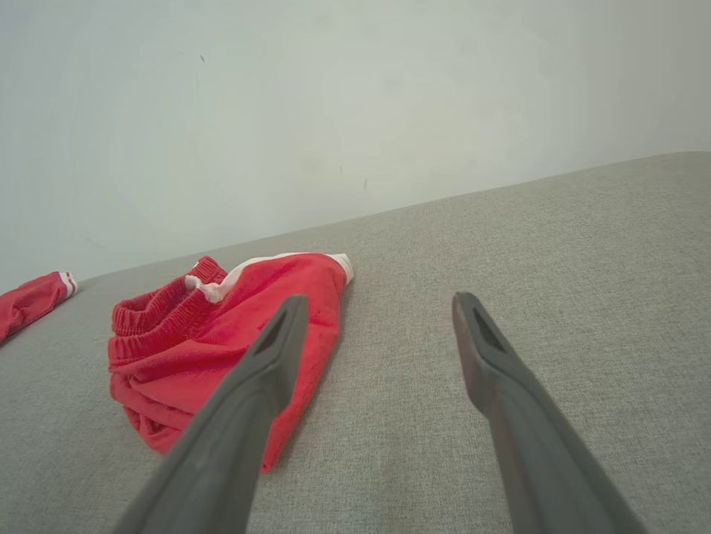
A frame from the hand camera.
**Estimate how far from the lens the surface at <200, 367> is. Give it in centimetres. Leave out the unit.**
24.0

**I need to know which of the surface at <145, 66> and the surface at <522, 45> is farther from the camera.**
surface at <145, 66>

**Of the surface at <372, 169> and the surface at <377, 419>, which lies nearer to the camera?**
surface at <377, 419>

**Is the surface at <425, 67> more in the foreground than the surface at <675, 176>? (Y/N)**
N

**Work out how far the surface at <675, 176> is from the surface at <145, 66>. Give it in centimetres. Leave out the unit.**
74.1

**Estimate the real-world distance between the surface at <425, 67> and the surface at <522, 45>. Give it in centimetres. Leave out the unit.**
13.7

**dist the surface at <372, 169> to the surface at <377, 419>, in centimetres? Leave out the unit.**
48.6

